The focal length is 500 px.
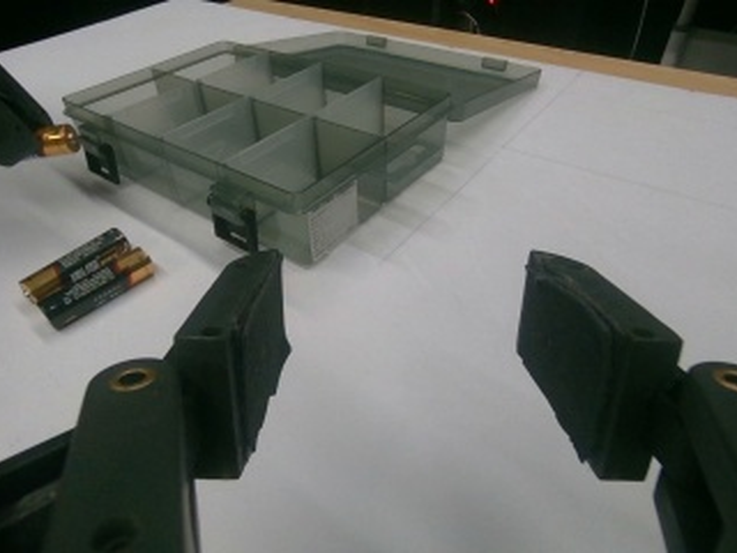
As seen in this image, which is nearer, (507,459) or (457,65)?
(507,459)

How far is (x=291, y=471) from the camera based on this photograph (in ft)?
0.533

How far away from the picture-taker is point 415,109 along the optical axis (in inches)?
11.80

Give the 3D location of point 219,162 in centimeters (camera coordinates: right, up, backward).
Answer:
(-6.7, 5.2, -22.5)

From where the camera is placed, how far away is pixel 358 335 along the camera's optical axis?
0.673 feet

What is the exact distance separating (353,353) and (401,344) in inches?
0.78

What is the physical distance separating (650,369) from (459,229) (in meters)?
0.187

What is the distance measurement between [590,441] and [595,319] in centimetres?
2.0

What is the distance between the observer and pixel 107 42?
19.54 inches

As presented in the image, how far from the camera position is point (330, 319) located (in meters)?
0.212

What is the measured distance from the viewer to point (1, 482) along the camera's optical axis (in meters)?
0.060

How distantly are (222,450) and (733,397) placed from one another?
7.0 cm

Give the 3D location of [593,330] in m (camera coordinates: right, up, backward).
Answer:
(0.035, -0.009, -0.079)

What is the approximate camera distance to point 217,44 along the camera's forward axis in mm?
371

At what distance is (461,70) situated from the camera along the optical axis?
41.1 centimetres

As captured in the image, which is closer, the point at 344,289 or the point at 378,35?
the point at 344,289

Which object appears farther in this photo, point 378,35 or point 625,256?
point 378,35
